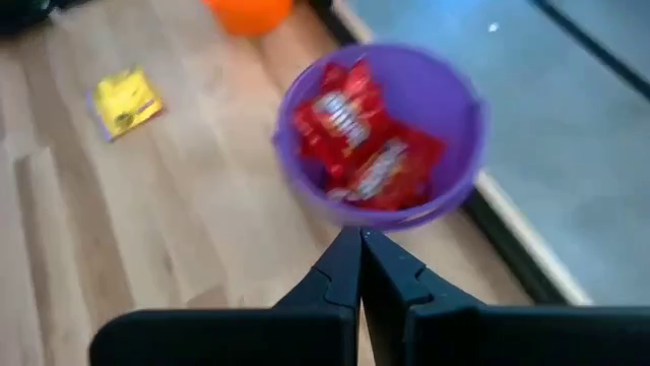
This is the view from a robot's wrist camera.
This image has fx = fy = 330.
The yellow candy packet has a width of 71 mm.
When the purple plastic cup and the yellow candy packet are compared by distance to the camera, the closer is the purple plastic cup.
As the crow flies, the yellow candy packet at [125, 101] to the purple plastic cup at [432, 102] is 353 mm.
